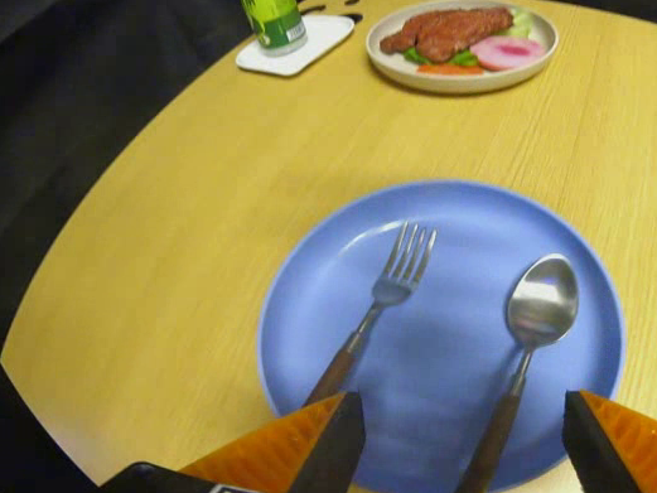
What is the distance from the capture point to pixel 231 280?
29.3 centimetres

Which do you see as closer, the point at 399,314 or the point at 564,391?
the point at 564,391

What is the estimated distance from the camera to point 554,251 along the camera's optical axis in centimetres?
21.5

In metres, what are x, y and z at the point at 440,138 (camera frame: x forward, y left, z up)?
(0.310, -0.085, 0.100)

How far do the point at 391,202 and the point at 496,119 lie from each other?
0.139m

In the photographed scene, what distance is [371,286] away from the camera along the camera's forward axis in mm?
245

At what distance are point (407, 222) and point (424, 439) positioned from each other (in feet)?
0.492

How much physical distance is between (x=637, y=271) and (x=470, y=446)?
0.520 ft

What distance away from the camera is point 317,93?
0.395 m

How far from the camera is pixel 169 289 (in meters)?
0.309

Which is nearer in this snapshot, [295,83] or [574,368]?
[574,368]

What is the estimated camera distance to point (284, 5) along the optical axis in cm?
41.0

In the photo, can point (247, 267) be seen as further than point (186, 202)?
No

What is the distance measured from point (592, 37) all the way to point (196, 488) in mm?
556

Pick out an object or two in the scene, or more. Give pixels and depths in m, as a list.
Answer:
- fork (376, 309): 0.236 m
- white coaster (308, 53): 0.448 m
- blue plate (439, 377): 0.205 m
- spoon (516, 372): 0.189 m
- tabletop (180, 279): 0.310 m
- bottle (267, 5): 0.402 m

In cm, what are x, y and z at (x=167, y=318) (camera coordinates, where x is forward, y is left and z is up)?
(29.5, 12.7, -6.0)

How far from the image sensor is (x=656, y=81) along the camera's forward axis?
28.8 centimetres

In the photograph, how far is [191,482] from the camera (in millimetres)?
82
